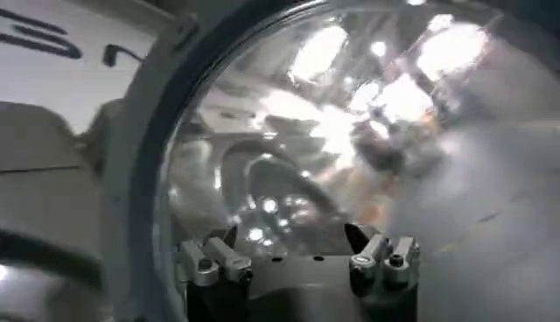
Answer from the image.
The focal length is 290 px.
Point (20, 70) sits 1.5 m from the camera.
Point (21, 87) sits 1.4 m from the camera.
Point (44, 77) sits 1.5 m from the camera.
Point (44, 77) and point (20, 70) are 0.1 m apart.
